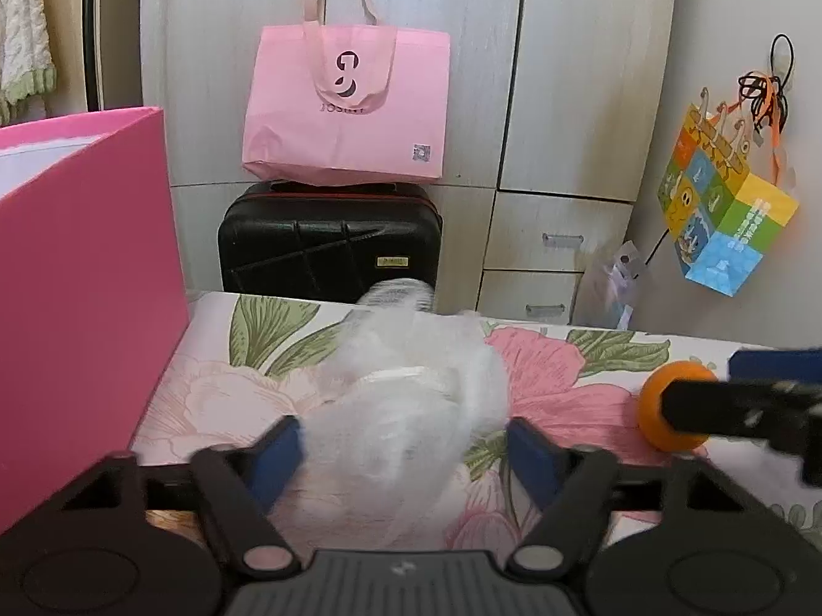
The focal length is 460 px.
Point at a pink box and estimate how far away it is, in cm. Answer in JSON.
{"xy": [46, 316], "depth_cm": 10.1}
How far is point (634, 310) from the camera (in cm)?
93.1
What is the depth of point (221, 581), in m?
0.053
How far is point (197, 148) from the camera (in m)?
0.775
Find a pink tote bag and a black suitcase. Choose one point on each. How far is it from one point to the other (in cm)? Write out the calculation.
Pink tote bag: at (348, 105), depth ≈ 65.5 cm
Black suitcase: at (296, 241), depth ≈ 67.0 cm
Offset across the image ≈ 22.7 cm
Depth offset = 67.0 - 65.5 = 1.5 cm
Total distance = sqrt(offset across the image^2 + depth offset^2) = sqrt(22.7^2 + 1.5^2) = 22.7 cm
